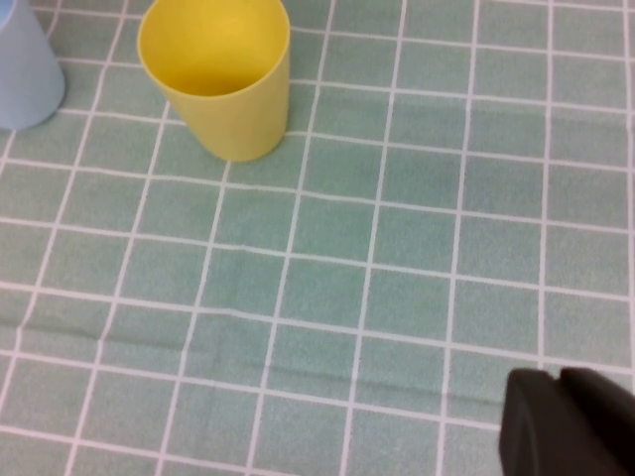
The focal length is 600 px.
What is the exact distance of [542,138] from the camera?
1.240 ft

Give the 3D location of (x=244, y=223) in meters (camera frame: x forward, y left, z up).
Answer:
(0.365, 0.040, 0.013)

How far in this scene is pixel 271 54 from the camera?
1.171 ft

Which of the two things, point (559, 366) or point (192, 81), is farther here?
point (192, 81)

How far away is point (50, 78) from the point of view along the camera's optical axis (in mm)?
374

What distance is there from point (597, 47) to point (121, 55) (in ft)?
1.04

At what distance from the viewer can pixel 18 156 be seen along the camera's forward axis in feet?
1.27

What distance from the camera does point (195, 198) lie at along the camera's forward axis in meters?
0.37

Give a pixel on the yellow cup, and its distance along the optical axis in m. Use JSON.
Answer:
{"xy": [219, 74], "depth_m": 0.381}

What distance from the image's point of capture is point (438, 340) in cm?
33.8

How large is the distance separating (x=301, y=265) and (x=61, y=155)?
172 millimetres

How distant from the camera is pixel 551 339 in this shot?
33.6cm

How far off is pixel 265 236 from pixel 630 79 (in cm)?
25.7

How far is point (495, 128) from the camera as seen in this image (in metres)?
0.38

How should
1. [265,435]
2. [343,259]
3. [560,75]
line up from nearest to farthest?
[265,435] → [343,259] → [560,75]

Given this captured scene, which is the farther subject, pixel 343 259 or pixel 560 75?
pixel 560 75

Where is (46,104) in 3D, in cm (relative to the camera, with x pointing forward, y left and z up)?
(38.2, 16.6, 8.9)

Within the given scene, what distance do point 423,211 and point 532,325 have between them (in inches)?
3.54
